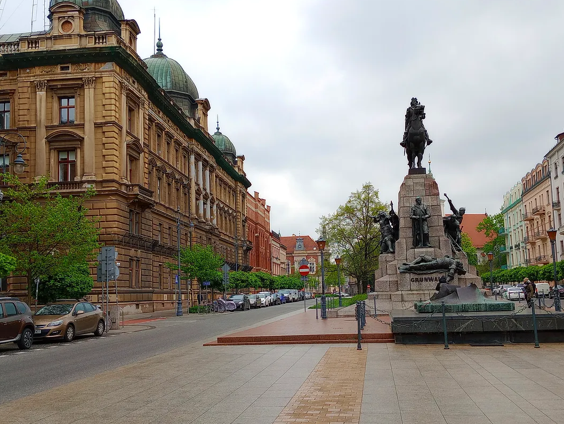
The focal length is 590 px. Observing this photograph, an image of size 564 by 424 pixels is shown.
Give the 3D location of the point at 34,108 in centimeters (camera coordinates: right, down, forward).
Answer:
(-1780, -742, 4325)

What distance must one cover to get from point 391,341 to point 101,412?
10107 millimetres

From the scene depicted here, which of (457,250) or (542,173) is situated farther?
(542,173)

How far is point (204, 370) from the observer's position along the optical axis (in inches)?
462

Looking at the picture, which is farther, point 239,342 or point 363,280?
point 363,280

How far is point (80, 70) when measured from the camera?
42.8m

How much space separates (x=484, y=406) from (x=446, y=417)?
813 mm

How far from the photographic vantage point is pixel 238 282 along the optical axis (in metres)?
63.9

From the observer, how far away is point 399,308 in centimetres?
2475

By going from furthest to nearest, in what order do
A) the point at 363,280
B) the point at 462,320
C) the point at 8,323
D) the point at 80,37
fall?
the point at 363,280 > the point at 80,37 > the point at 8,323 > the point at 462,320

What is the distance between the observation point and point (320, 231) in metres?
62.8

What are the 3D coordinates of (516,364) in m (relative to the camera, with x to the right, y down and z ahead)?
(4.44, 2.89, 11.02)

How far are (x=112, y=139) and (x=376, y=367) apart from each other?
1357 inches

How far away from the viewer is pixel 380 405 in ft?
25.2

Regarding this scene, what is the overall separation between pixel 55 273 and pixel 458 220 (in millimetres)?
20393

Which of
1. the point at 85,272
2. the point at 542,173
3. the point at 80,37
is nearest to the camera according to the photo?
the point at 85,272

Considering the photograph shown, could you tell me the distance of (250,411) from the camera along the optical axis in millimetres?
7539

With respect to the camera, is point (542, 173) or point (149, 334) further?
point (542, 173)

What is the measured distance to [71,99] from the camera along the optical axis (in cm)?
4366

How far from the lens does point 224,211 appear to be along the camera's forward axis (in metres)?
78.7

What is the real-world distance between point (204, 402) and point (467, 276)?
1933 cm

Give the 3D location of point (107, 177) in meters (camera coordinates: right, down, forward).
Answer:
(-12.15, -2.42, 41.53)

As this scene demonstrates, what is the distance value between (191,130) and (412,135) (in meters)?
37.8
